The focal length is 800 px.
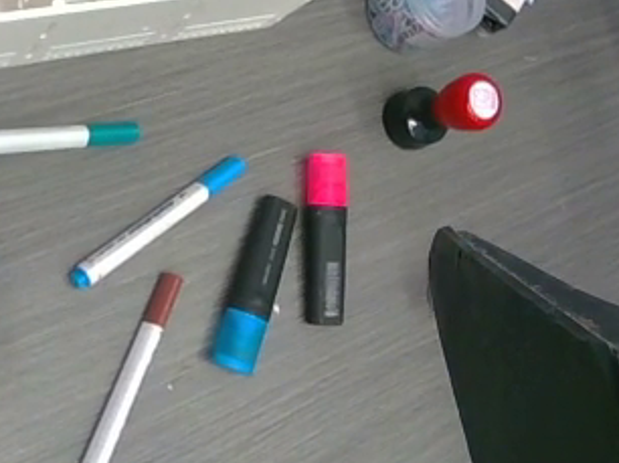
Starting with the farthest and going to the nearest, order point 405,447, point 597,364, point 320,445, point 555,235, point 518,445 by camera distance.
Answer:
point 555,235 → point 405,447 → point 320,445 → point 518,445 → point 597,364

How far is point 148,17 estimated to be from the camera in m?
0.392

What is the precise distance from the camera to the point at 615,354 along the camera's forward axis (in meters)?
0.090

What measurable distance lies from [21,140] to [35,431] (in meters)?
0.152

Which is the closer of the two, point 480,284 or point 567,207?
point 480,284

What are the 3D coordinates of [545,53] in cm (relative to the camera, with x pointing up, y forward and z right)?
(13.9, 62.9, 18.2)

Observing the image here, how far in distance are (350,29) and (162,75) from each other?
0.472 feet

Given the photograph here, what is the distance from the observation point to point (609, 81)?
66.6cm

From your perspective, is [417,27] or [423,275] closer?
[417,27]

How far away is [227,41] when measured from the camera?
484 mm

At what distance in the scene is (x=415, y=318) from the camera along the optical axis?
0.544 m

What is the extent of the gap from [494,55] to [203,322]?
305 mm

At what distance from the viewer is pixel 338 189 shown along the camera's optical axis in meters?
0.500

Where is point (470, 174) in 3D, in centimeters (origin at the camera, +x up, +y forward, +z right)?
(4.1, 57.9, 11.3)

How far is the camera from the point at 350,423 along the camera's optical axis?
512mm

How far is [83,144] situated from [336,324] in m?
0.189

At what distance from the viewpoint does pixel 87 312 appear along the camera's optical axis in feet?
1.408

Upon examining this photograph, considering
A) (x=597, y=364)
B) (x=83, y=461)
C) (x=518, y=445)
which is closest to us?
(x=597, y=364)

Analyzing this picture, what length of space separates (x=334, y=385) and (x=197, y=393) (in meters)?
0.092

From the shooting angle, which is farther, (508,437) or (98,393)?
(98,393)

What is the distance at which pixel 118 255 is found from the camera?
0.431 metres

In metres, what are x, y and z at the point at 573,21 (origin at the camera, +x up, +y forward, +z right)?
(0.170, 0.650, 0.212)

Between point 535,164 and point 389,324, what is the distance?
0.180 metres
